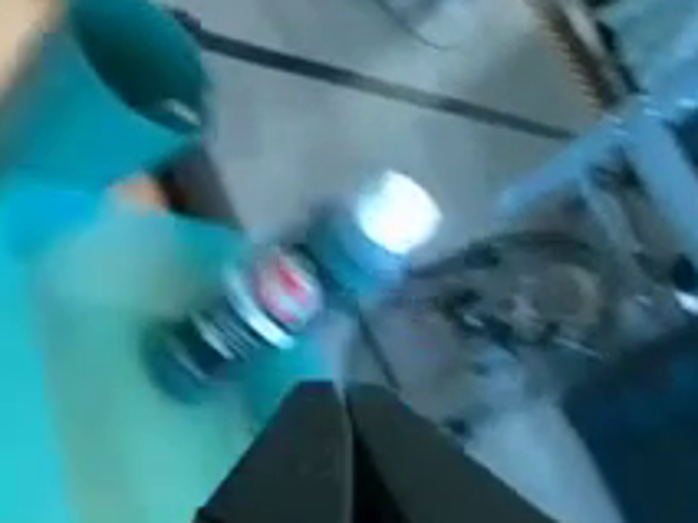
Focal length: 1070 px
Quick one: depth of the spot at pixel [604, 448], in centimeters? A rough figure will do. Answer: 290cm
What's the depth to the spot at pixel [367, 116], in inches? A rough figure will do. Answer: 120in
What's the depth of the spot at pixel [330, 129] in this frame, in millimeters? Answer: 2818mm
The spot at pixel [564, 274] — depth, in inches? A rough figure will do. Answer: 81in
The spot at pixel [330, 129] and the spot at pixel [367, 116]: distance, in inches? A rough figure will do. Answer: 10in
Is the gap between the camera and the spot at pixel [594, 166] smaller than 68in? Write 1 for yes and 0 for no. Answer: 0
